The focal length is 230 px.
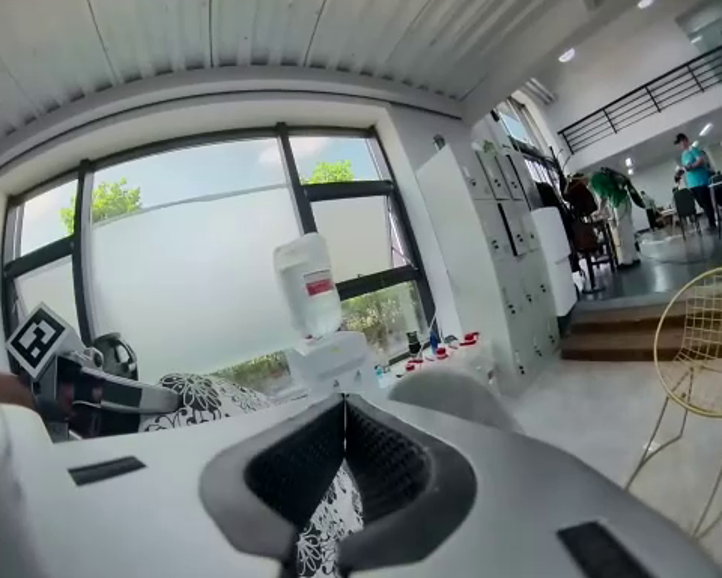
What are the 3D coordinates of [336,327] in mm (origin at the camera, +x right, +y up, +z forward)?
(-116, -181, 1058)

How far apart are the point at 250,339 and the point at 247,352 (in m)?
0.10

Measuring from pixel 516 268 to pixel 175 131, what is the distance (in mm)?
2735

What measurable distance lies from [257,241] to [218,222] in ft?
1.05

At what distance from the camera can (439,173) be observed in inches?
59.31

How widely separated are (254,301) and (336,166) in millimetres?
1337

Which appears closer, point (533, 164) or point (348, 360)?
point (348, 360)

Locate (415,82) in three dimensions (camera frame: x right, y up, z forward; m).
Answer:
(0.563, 2.039, 1.756)

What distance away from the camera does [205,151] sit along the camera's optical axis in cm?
139.2

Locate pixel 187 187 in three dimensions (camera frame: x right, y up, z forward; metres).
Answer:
(-1.266, 0.741, 1.328)

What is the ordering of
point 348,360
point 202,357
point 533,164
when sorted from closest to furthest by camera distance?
point 348,360, point 202,357, point 533,164

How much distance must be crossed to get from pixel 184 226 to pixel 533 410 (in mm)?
2582

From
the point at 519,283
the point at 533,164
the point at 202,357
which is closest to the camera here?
the point at 202,357

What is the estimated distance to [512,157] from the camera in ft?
5.70

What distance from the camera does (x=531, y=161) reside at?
3664 millimetres

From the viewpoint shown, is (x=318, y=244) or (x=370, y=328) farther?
(x=370, y=328)

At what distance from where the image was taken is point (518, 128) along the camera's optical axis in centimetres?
372.5

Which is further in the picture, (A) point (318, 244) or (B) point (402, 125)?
(B) point (402, 125)

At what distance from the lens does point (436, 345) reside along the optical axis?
1.69 meters

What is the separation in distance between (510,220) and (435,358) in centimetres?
115.5

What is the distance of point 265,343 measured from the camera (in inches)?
58.25

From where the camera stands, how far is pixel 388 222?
1999mm

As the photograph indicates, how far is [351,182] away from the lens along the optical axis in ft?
5.90
